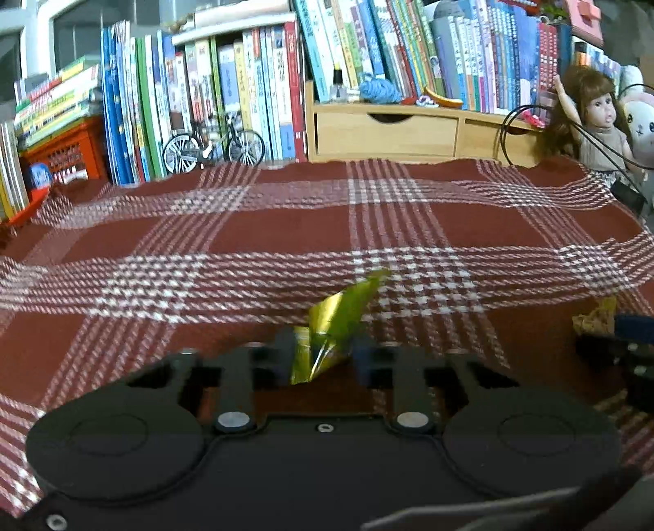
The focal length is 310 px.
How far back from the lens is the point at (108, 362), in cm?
15 centimeters.
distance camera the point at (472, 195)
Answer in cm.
34 centimeters.
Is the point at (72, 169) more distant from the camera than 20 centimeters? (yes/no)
Yes.
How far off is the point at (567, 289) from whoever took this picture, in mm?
193 millimeters.
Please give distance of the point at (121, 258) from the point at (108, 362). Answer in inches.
5 inches.
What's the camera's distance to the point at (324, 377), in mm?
147 millimeters.
